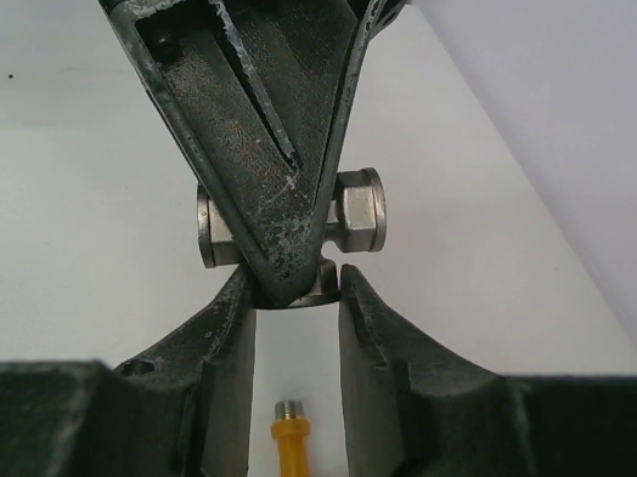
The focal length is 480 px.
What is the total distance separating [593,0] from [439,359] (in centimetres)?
72.3

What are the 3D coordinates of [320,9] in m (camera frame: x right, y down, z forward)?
(0.000, -0.061, 0.124)

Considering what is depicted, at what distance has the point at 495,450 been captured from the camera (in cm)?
3.8

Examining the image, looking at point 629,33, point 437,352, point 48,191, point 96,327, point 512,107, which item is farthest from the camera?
point 512,107

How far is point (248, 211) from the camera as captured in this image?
0.122 m

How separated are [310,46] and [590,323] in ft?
2.001

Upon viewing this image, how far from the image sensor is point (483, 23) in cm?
74.5

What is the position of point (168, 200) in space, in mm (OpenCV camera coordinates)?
(-125, -31, 389)

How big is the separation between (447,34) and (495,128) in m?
0.190

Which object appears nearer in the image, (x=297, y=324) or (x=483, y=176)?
(x=297, y=324)

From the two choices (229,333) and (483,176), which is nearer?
(229,333)

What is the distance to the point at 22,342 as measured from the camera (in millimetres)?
290

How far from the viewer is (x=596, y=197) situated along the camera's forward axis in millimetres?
647

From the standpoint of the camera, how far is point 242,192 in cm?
12.1

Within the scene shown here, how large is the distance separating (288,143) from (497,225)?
1.781 ft

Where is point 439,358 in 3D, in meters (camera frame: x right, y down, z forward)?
(0.020, 0.020, 0.080)

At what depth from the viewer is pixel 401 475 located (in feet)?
0.214

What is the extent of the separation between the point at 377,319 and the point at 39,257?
0.975ft

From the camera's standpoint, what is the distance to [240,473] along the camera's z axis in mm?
92

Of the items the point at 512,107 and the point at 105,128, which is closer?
the point at 105,128

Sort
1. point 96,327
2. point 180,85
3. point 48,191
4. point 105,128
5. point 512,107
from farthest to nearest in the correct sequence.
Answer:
point 512,107, point 105,128, point 48,191, point 96,327, point 180,85

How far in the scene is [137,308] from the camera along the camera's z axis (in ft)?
1.099

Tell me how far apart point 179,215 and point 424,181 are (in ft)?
1.031
